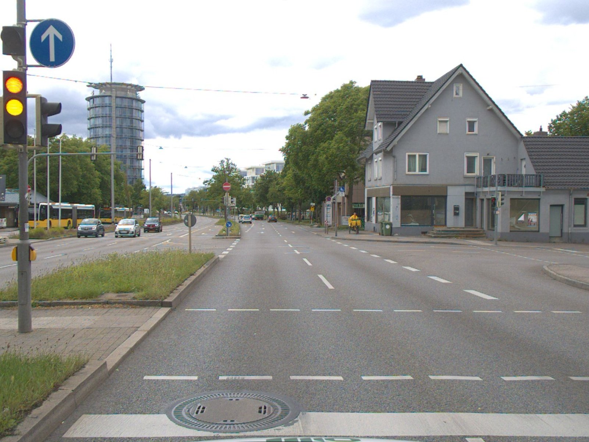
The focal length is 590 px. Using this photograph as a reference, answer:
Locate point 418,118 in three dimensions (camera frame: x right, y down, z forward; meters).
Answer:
(9.06, -7.19, 43.63)

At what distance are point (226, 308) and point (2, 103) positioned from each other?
462 cm

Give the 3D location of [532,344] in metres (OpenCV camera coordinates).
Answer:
(2.98, 1.48, 7.54)

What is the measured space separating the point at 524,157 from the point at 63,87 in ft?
135

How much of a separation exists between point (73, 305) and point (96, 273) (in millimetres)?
2136

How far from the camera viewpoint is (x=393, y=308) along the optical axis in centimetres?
1028

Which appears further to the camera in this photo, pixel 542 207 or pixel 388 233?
pixel 388 233

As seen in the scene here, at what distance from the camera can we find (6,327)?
788cm

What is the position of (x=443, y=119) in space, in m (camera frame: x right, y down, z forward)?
(10.97, -7.14, 44.03)

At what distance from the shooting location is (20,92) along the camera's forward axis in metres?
7.28

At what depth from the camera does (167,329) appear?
810cm

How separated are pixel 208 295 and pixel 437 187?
3510 cm

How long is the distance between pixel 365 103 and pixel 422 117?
1689 centimetres

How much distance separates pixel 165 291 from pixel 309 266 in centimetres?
847

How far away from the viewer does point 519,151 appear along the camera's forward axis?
44.4m

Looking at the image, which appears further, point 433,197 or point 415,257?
point 433,197

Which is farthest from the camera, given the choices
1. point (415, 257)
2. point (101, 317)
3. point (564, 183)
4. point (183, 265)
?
point (564, 183)

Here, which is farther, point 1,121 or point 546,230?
point 546,230

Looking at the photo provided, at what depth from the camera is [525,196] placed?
40.3m

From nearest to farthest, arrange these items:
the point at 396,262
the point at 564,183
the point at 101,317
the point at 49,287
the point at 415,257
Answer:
the point at 101,317, the point at 49,287, the point at 396,262, the point at 415,257, the point at 564,183

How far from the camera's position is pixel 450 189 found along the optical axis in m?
44.3

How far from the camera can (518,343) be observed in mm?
7555

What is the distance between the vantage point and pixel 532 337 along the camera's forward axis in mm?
7948
